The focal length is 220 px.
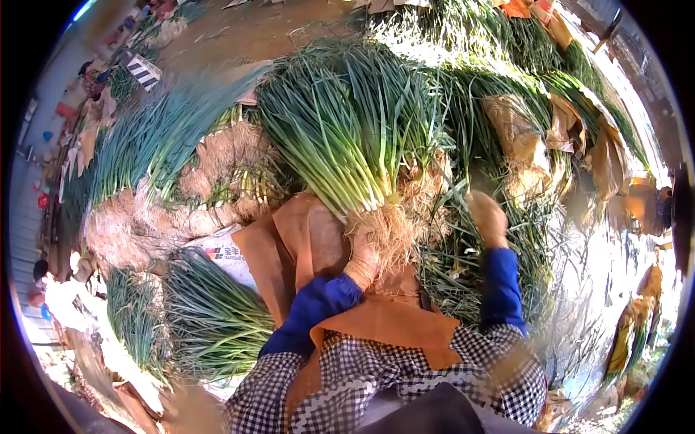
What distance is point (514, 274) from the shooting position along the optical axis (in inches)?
14.87

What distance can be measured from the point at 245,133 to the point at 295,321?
0.581 metres

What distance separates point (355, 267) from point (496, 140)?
0.840 m

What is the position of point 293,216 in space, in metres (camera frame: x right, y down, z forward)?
(-0.131, -0.007, 0.502)

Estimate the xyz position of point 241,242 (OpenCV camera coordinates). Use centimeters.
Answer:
(-30.8, 6.2, 57.2)

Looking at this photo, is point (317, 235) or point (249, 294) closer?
point (317, 235)

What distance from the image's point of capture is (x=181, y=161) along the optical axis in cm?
59.2

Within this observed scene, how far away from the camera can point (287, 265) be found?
1.756 ft

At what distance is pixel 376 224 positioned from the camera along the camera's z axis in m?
0.457

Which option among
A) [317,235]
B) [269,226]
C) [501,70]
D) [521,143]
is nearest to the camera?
[317,235]

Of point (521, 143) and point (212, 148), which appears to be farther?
point (521, 143)

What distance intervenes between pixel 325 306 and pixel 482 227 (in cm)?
38.2

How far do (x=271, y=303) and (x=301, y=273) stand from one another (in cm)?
13.3

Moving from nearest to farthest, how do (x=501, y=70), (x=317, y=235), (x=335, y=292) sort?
(x=335, y=292) → (x=317, y=235) → (x=501, y=70)

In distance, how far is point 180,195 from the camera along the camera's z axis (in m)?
0.653

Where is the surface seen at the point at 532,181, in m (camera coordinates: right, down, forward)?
(0.792, -0.169, 0.716)

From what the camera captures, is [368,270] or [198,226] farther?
[198,226]

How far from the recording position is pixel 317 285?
446 millimetres

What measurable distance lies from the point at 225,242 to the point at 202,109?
0.534 m

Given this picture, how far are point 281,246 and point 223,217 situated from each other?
31.0 cm

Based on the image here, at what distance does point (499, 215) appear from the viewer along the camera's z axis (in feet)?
1.394

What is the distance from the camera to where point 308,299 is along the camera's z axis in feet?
1.393

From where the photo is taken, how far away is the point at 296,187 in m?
0.678
